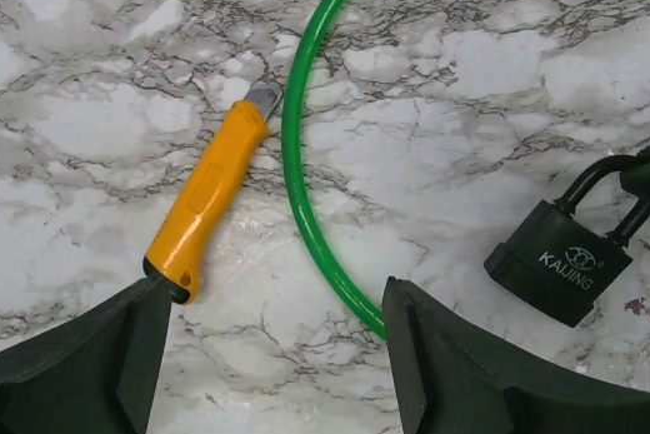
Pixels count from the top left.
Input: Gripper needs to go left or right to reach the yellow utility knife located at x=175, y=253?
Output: Left.
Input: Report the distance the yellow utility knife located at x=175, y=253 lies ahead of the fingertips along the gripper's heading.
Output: 94 mm.
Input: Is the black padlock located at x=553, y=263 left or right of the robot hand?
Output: Right.
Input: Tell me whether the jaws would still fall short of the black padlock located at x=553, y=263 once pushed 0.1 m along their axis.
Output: No.
